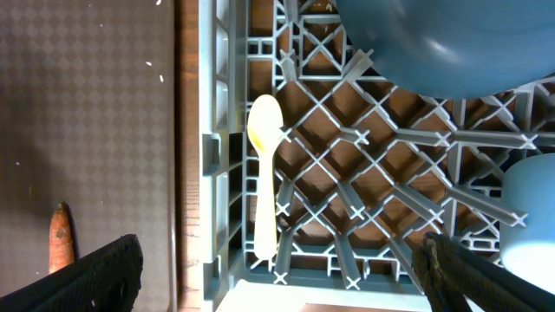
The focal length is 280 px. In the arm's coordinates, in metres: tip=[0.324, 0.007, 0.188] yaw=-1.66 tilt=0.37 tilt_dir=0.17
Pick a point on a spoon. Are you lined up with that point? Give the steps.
Spoon: at (264, 122)
Where the gripper would land: (293, 177)
Error right in the image: about -0.026 m
Error up in the image: about 0.052 m
Image right, in the arm's axes = (cos(yaw), sin(yaw)) = (cos(-1.66), sin(-1.66)) = (-0.089, -0.996)
Image up, in the arm's axes = (-sin(yaw), cos(yaw)) = (0.996, -0.089)
Move = error right * image right + error up * image up = -0.026 * (-0.089, -0.996) + 0.052 * (0.996, -0.089) = (0.054, 0.021) m
Target = tip + move = (0.324, 0.007) + (0.054, 0.021) = (0.378, 0.028) m
Length of the move = sqrt(0.054^2 + 0.021^2) = 0.058 m
Lined up (within 0.02 m)? 0.058 >= 0.02, so no
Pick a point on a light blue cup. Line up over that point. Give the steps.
Light blue cup: at (526, 242)
Where the gripper would land: (293, 177)
Error right in the image: about 0.154 m
Error up in the image: about -0.026 m
Image right, in the arm's axes = (cos(yaw), sin(yaw)) = (cos(-1.66), sin(-1.66)) = (-0.089, -0.996)
Image up, in the arm's axes = (-sin(yaw), cos(yaw)) = (0.996, -0.089)
Move = error right * image right + error up * image up = 0.154 * (-0.089, -0.996) + (-0.026) * (0.996, -0.089) = (-0.040, -0.151) m
Target = tip + move = (0.324, 0.007) + (-0.040, -0.151) = (0.284, -0.144) m
Length of the move = sqrt((-0.040)^2 + (-0.151)^2) = 0.156 m
Lined up to begin with (within 0.02 m)? 0.156 >= 0.02, so no
